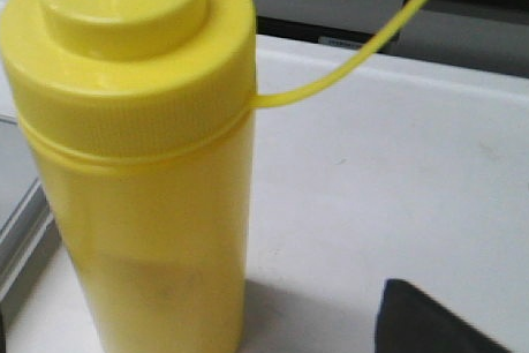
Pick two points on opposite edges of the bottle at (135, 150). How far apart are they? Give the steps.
Actual span: about 5.5 cm
Edges: (32, 150), (251, 150)
Span in pixels = 251 - 32 = 219 px
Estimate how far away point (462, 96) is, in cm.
34.7
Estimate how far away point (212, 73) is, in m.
0.119
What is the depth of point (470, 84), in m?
0.352
